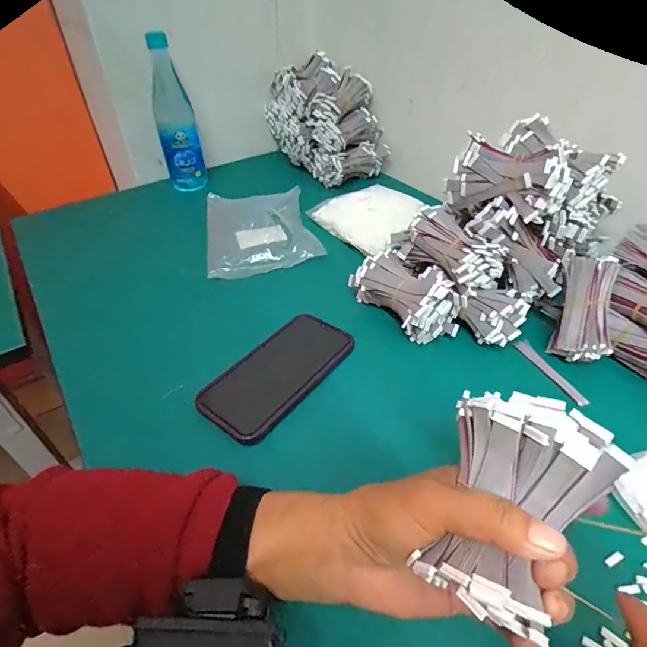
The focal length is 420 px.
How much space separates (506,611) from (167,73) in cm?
75.0

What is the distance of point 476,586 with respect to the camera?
0.178 metres

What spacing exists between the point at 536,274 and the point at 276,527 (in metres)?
0.355

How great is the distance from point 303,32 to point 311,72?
0.311ft

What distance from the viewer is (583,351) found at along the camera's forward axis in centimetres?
39.7

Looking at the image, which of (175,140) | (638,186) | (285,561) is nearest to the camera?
(285,561)

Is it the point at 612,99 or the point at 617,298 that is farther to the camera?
the point at 612,99

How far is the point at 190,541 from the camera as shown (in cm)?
22.8

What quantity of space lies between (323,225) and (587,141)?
20.66 inches

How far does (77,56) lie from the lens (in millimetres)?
792

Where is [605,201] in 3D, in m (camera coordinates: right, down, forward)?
(0.311, -0.135, 0.460)

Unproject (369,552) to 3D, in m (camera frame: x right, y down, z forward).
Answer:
(0.023, 0.113, 0.206)

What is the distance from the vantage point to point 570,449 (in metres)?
0.192

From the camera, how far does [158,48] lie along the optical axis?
2.019ft

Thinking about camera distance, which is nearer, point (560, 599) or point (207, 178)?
point (560, 599)

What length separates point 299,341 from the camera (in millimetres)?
459

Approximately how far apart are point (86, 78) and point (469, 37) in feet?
2.311

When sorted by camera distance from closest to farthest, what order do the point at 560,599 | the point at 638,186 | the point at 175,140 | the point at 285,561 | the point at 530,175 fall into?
1. the point at 560,599
2. the point at 285,561
3. the point at 530,175
4. the point at 175,140
5. the point at 638,186

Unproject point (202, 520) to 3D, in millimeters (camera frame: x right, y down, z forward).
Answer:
(-69, 111, 237)

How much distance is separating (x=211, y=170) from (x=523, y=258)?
611 millimetres

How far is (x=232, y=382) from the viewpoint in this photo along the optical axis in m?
0.416

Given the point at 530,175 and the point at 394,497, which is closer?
the point at 394,497

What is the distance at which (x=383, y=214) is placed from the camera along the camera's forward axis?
1.924 feet
